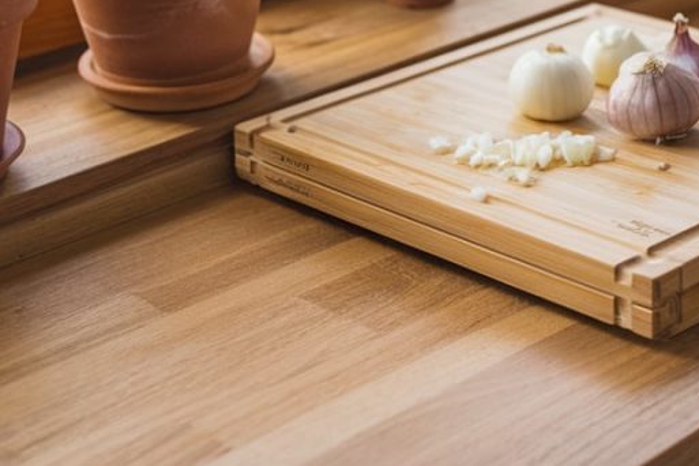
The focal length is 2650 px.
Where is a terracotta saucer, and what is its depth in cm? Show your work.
Pixel: (175, 91)
Opposite edges: (83, 81), (266, 71)
Apparent size = sqrt((266 - 83)^2 + (81 - 71)^2) = 183 px
Real size ≈ 10.2 cm
Distance = focal length * real size / apparent size = 2650 * 10.2 / 183 = 147.7 cm
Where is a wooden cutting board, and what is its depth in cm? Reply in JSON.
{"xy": [627, 207], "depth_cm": 134.9}
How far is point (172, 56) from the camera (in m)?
1.462
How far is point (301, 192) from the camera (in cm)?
143.2
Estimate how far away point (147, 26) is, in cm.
145.1
